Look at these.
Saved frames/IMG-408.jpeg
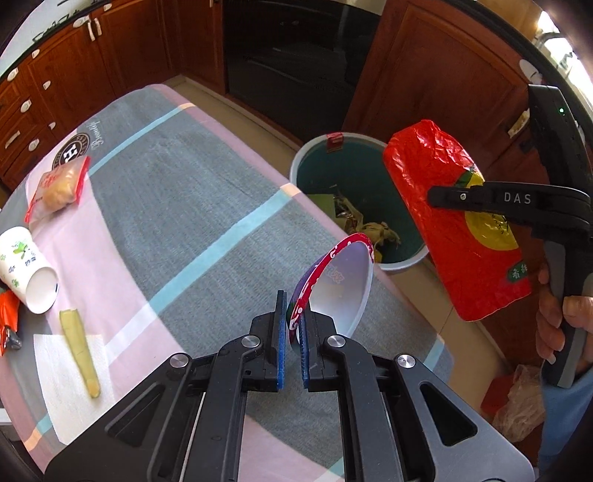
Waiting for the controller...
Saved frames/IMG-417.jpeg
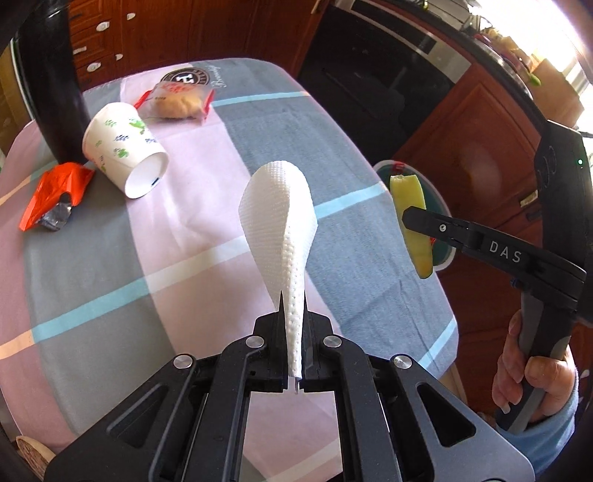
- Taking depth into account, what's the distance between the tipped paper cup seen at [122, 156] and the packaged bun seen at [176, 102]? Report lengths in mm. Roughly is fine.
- approx. 122 mm
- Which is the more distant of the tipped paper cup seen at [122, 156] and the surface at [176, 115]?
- the surface at [176, 115]
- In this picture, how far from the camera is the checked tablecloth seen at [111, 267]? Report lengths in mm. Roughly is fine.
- approx. 153 mm
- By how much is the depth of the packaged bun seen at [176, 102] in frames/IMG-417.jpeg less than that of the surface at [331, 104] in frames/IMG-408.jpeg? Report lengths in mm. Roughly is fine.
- 344 mm
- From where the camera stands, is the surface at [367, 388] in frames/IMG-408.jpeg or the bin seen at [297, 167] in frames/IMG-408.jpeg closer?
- the surface at [367, 388] in frames/IMG-408.jpeg
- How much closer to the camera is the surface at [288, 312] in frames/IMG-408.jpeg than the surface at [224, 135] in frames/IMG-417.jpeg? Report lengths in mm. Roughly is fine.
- 144 mm
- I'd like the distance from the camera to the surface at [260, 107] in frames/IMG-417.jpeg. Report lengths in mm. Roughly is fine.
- approx. 283 mm
